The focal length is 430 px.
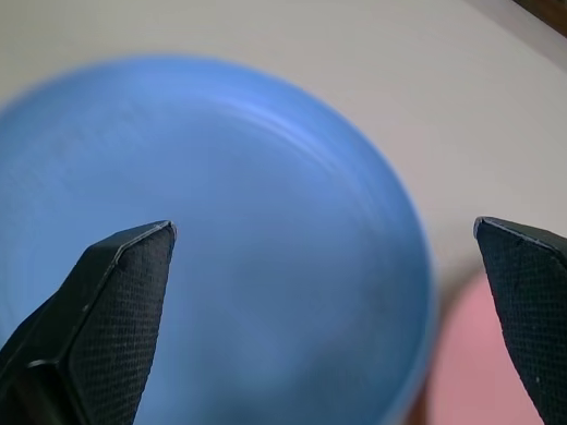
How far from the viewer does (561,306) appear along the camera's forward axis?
7.1 cm

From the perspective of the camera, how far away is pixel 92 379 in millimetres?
62

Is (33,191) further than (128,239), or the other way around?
(33,191)

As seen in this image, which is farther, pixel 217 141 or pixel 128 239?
pixel 217 141

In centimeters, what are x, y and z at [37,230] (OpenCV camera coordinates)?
(-10.3, 0.7, 17.6)

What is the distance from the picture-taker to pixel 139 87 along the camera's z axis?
223 millimetres

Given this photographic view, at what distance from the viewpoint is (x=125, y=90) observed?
22.1 cm

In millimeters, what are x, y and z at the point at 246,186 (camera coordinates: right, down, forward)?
(-20, -14, 233)

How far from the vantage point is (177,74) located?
0.758 ft

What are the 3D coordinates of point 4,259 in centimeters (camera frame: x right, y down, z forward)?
(-11.2, 1.9, 16.8)

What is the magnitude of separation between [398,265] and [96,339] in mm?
178

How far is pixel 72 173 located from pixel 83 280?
0.473 feet

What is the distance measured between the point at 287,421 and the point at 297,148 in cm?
14.1

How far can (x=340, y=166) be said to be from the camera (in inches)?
9.53

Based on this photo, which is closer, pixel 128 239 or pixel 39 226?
pixel 128 239

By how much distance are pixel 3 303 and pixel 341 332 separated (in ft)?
0.46

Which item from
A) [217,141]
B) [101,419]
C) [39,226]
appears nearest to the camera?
[101,419]

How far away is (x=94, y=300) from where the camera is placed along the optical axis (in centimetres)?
6.3

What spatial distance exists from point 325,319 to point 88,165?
132 mm

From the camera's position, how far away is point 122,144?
8.24 inches

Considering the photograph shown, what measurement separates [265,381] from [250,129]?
0.14m

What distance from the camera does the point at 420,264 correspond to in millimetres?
223

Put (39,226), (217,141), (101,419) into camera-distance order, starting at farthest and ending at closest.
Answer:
1. (217,141)
2. (39,226)
3. (101,419)
